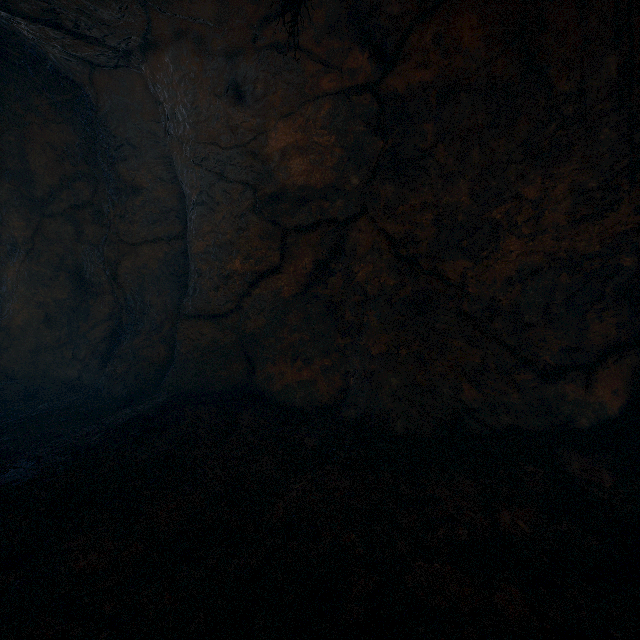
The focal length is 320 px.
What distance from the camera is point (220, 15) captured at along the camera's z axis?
3613mm

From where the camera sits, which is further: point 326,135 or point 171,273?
point 171,273

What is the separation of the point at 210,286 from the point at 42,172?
392 cm

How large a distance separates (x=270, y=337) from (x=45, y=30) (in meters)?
4.39

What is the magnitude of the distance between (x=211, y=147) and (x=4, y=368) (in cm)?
510

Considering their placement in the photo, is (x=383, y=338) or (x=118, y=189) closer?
(x=383, y=338)

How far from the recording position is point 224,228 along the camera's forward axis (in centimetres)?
470

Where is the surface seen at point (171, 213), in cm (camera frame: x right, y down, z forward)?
(-239, -171, 515)

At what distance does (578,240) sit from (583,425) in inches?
80.6

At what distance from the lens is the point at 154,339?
16.3 ft

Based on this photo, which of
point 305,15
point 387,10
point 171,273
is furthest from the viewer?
point 171,273

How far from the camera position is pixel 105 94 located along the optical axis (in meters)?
4.57

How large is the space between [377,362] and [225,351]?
84.8 inches

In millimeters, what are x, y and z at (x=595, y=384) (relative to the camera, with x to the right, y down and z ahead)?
(3039, 711, 3529)

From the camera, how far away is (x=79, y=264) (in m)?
5.90

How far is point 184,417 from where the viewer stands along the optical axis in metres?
3.44

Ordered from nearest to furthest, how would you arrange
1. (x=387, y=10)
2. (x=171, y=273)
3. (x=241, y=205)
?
1. (x=387, y=10)
2. (x=241, y=205)
3. (x=171, y=273)

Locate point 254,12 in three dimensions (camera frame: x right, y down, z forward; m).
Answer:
(-0.73, -3.42, 3.56)

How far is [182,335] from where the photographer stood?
15.7 ft

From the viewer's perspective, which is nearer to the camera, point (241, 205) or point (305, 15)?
point (305, 15)

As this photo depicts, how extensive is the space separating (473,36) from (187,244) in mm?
4463

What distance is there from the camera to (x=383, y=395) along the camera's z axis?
3484 millimetres

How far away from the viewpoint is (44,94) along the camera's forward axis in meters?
4.78
